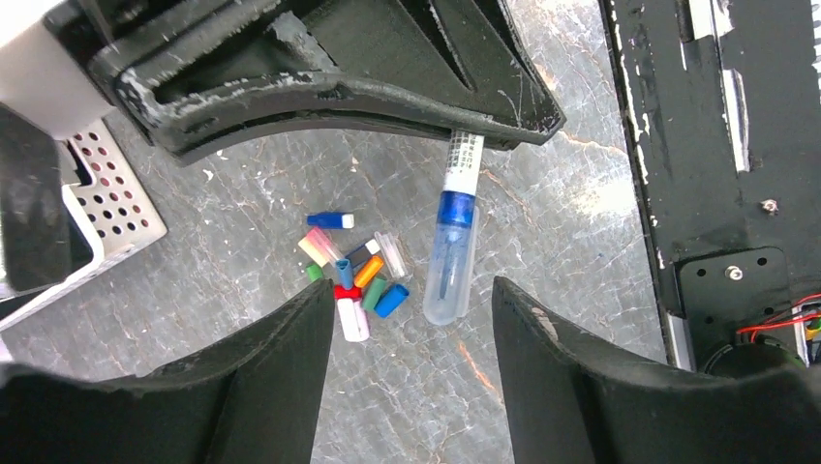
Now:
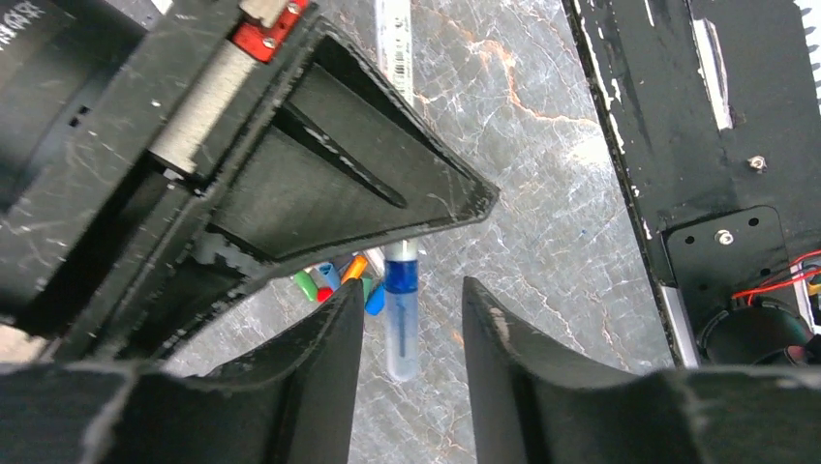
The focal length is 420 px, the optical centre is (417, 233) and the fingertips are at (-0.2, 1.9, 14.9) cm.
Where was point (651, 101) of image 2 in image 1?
[677, 137]
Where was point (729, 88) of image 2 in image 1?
[750, 134]
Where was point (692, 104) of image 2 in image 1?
[714, 145]
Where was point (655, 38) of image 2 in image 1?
[687, 81]
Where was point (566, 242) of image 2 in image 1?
[583, 263]
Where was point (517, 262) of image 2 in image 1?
[532, 278]
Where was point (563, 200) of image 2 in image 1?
[585, 222]
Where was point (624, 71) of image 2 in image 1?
[655, 107]
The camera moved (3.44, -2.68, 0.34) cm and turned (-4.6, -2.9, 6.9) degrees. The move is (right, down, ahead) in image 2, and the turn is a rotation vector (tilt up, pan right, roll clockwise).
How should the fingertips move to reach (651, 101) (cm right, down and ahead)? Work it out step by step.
Same point in image 1: (677, 137)
Lens distortion: small
Corrected for the turn = (677, 137) rotated by (4.6, 2.9, -6.9) degrees = (698, 63)
Shift in x = 698 - 651 = 47 px
Pixels from centre = 698 - 417 = 281 px
Depth = (focal length × move right - pixels from centre × move ahead) / shift = (420 × 3.44 - 281 × 0.34) / 47 = (1444.8 - 95.54) / 47 = 1349.26 / 47 = 28.7 cm
Right of the camera ≈ 16.2 cm
Down from the camera ≈ -9.2 cm
From the fingertips = (right, down, depth) - fingertips = (16.2, -9.2, 28.7) - (-0.2, 1.9, 14.9) = (16.4, -11.1, 13.8) cm
Between the fingers? no
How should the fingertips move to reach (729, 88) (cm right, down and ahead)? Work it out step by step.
Same point in image 1: (750, 134)
Lens distortion: small
Corrected for the turn = (750, 134) rotated by (4.6, 2.9, -6.9) degrees = (778, 49)
Shift in x = 778 - 729 = 49 px
Pixels from centre = 778 - 417 = 361 px
Depth = (focal length × move right - pixels from centre × move ahead) / shift = (420 × 3.44 - 361 × 0.34) / 49 = (1444.8 - 122.74) / 49 = 1322.06 / 49 = 27.0 cm
Right of the camera ≈ 20.4 cm
Down from the camera ≈ -9.4 cm
From the fingertips = (right, down, depth) - fingertips = (20.4, -9.4, 27.0) - (-0.2, 1.9, 14.9) = (20.6, -11.3, 12.1) cm
Between the fingers? no
